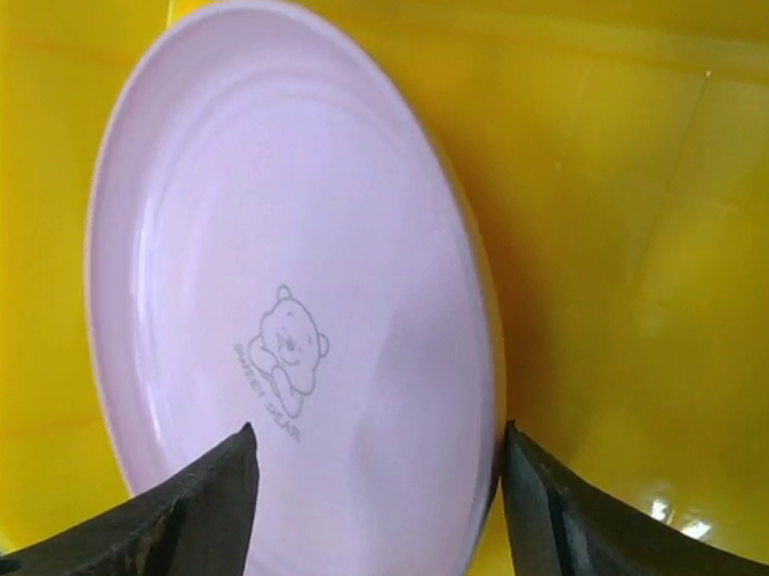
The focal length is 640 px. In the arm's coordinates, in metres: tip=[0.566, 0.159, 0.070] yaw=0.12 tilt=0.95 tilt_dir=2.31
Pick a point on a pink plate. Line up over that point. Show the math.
Pink plate: pixel (291, 283)
Where the gripper would land: (449, 428)
Gap right in the picture ≈ -0.062 m
Gap up in the picture ≈ 0.039 m
Picture right, in the arm's axes = (cos(yaw), sin(yaw)) = (cos(0.12), sin(0.12)) = (0.993, 0.120)
Picture up, in the arm's axes = (-sin(yaw), cos(yaw)) = (-0.120, 0.993)
Move = gap right × picture right + gap up × picture up = -0.062 × (0.993, 0.120) + 0.039 × (-0.120, 0.993) = (-0.066, 0.031) m
Goal = tip + move = (0.566, 0.159) + (-0.066, 0.031) = (0.500, 0.190) m
Length of the move = √((-0.066)² + 0.031²) = 0.073 m
Already lined up (within 0.02 m)? 0.073 ≥ 0.02, so no
